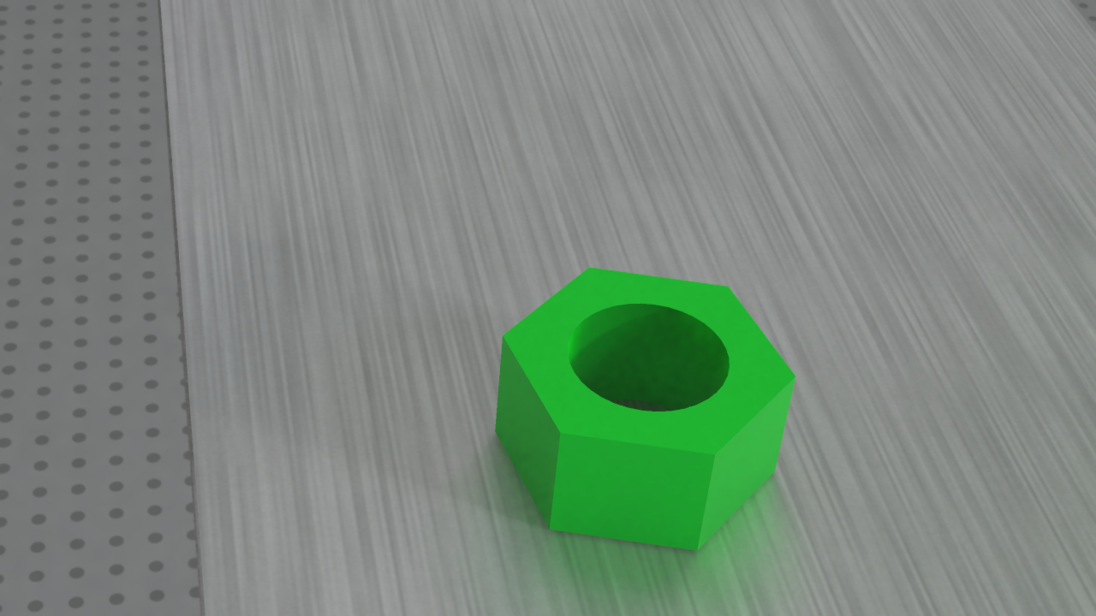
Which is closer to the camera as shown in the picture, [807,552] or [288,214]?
[807,552]

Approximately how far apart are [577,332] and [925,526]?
61 mm

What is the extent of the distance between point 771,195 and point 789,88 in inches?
1.49

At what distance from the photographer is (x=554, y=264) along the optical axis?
32.3 cm

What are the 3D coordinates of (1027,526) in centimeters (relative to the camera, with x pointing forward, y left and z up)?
(28.3, -7.4, -3.4)

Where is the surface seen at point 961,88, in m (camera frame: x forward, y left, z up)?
(0.378, -0.085, 0.045)

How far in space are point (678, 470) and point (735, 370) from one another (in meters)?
0.020

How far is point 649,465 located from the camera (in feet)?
0.864

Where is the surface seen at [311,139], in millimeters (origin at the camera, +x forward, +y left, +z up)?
(347, 45, 32)

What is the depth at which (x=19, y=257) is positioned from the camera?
7.636 feet

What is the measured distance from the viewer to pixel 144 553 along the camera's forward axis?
6.450ft

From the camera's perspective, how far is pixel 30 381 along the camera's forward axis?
215.6 cm

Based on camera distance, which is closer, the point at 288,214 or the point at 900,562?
the point at 900,562

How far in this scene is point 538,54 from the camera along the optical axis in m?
0.376

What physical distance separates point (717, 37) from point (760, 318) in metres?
0.092

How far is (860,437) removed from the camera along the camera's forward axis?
0.969 ft

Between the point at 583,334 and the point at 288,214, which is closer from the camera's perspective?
the point at 583,334

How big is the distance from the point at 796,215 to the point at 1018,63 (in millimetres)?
79

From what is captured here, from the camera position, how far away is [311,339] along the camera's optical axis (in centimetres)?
30.3

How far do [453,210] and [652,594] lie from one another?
0.095 metres

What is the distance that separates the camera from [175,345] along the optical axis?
2.223m
